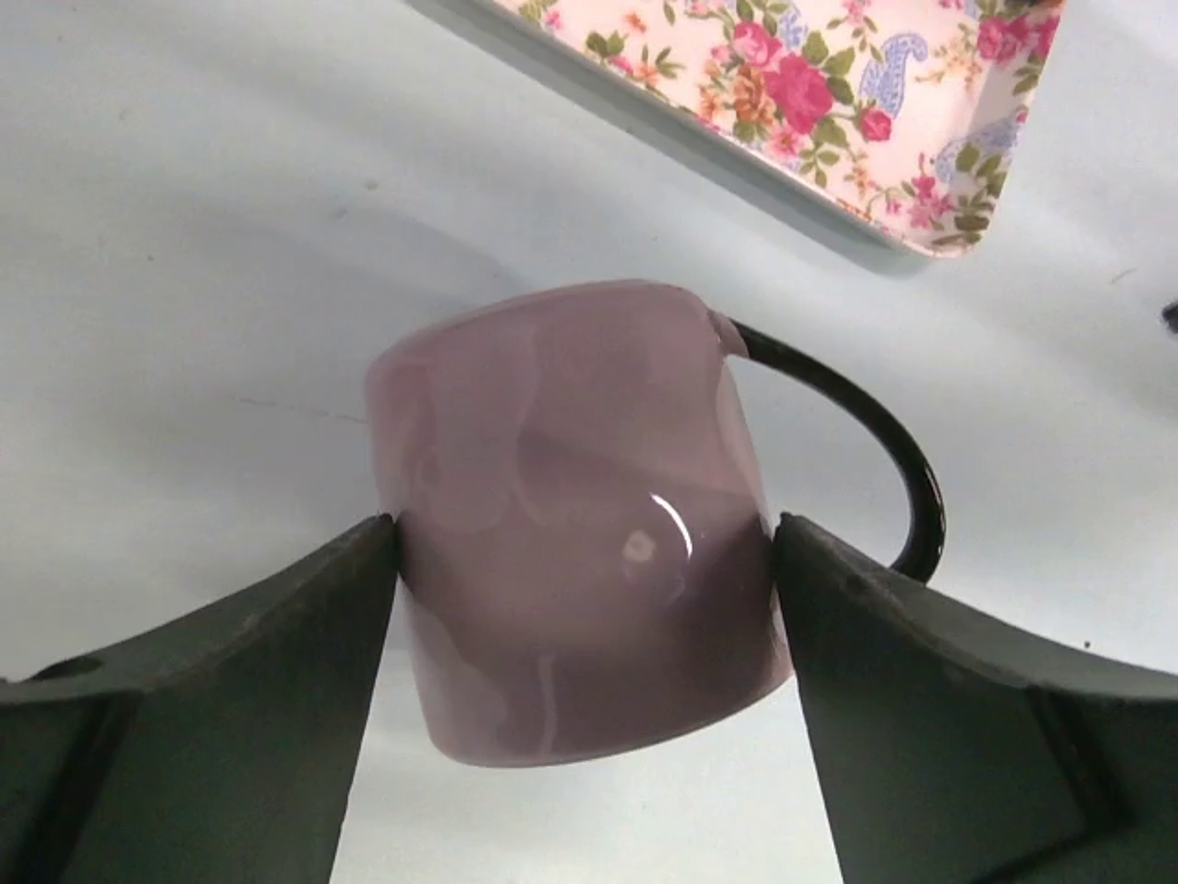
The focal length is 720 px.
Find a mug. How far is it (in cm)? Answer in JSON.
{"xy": [565, 461], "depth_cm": 13.1}
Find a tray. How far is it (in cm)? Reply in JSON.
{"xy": [886, 105], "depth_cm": 25.3}
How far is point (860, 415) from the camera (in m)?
0.154
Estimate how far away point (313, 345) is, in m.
0.201
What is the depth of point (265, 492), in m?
0.196
